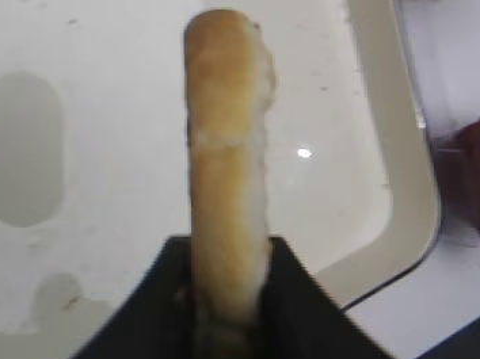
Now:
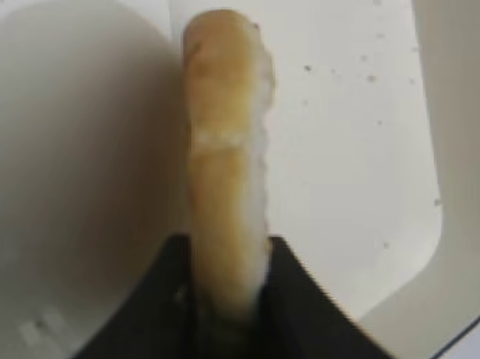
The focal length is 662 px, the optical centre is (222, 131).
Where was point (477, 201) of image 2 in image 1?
[413, 180]
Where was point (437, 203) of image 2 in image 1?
[384, 187]
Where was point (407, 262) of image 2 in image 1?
[364, 227]
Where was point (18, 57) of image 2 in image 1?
[89, 54]
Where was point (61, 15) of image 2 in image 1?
[115, 32]
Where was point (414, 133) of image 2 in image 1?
[362, 130]
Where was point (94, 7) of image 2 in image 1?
[134, 29]
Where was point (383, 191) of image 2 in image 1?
[339, 170]
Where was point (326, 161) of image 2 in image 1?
[292, 142]
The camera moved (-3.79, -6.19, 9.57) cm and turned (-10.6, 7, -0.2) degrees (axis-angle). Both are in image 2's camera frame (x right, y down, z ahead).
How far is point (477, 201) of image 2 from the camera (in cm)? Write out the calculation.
Same point in image 1: (413, 180)
Lens distortion: small
With the camera's turn undone = (413, 180) rotated by (10.6, -7, 0.2) degrees = (328, 58)
Parallax in x = 328 - 477 = -149 px
Pixels from centre = 328 - 222 = 106 px
Depth = (focal length * move right - pixels from centre * move ahead) / parallax = (662 * (-3.79) - 106 * 9.57) / (-149) = (-2508.98 - 1014.42) / (-149) = -3523.4 / (-149) = 23.6 cm
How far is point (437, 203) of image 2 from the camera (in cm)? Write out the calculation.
Same point in image 1: (384, 187)
Lens distortion: small
With the camera's turn undone = (384, 187) rotated by (10.6, -7, 0.2) degrees = (300, 65)
Parallax in y = 65 - 203 = -138 px
Pixels from centre = 65 - 131 = -66 px
Depth = (focal length * move down - pixels from centre * move ahead) / parallax = (662 * (-6.19) - (-66) * 9.57) / (-138) = (-4097.78 - (-631.62)) / (-138) = -3466.16 / (-138) = 25.1 cm
